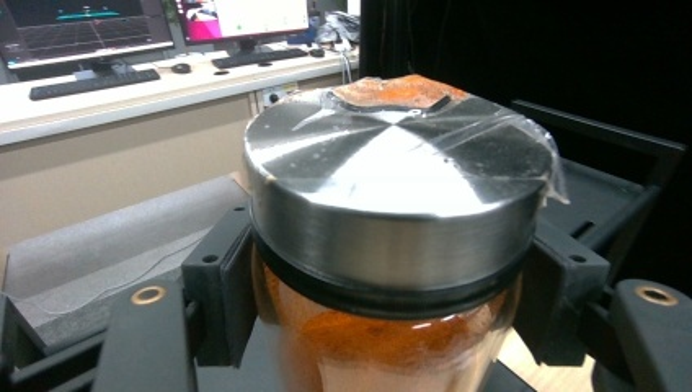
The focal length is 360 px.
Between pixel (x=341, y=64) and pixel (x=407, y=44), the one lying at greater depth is pixel (x=341, y=64).
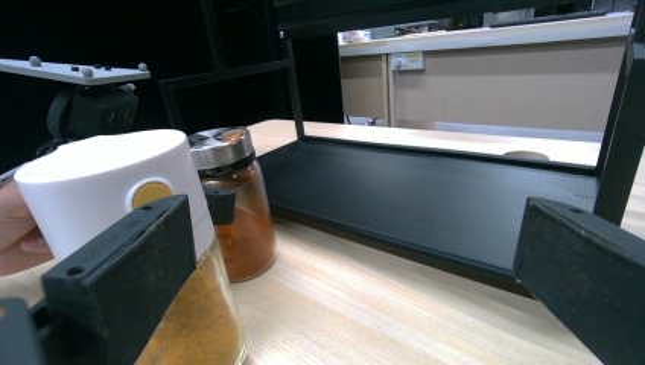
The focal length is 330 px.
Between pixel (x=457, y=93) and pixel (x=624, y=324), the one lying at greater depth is pixel (x=457, y=93).
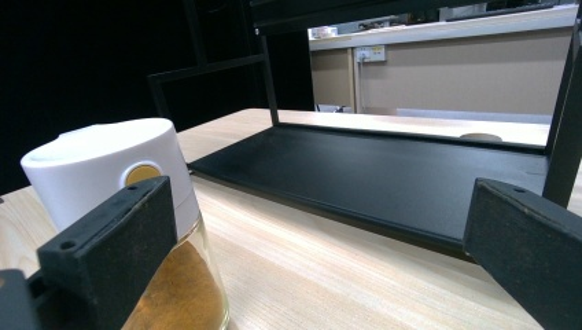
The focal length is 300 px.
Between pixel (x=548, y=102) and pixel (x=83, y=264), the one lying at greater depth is pixel (x=548, y=102).
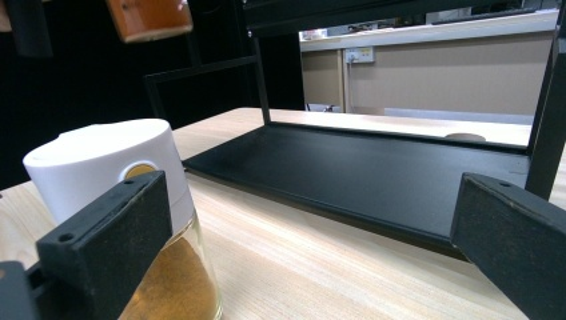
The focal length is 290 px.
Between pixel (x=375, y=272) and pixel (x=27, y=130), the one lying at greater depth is pixel (x=27, y=130).
